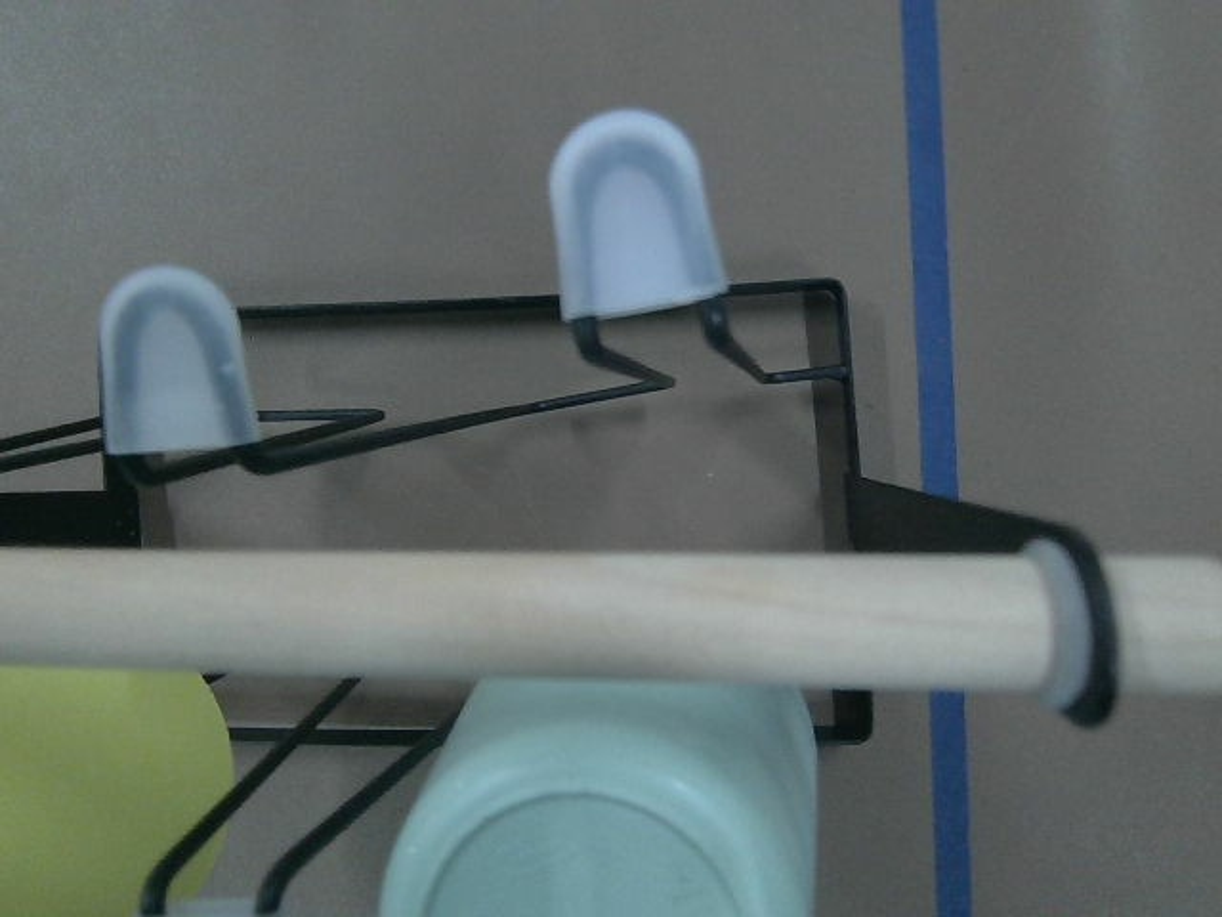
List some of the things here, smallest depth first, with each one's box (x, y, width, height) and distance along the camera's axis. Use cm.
- mint green cup: [380, 678, 435, 239]; 11.8 cm
- yellow cup: [0, 667, 233, 250]; 16.5 cm

